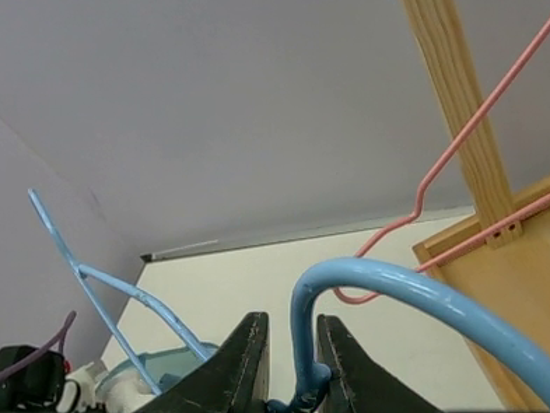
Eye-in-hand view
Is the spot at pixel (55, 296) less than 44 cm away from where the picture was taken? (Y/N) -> N
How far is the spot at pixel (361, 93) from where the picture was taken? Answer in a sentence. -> It's 76.7 cm away.
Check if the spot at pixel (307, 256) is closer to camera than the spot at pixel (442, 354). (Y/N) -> N
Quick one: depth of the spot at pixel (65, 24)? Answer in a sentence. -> It's about 80.5 cm away.
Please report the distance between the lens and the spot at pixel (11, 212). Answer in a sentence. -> I'd estimate 96.8 cm.
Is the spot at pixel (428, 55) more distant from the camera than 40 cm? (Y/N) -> Y
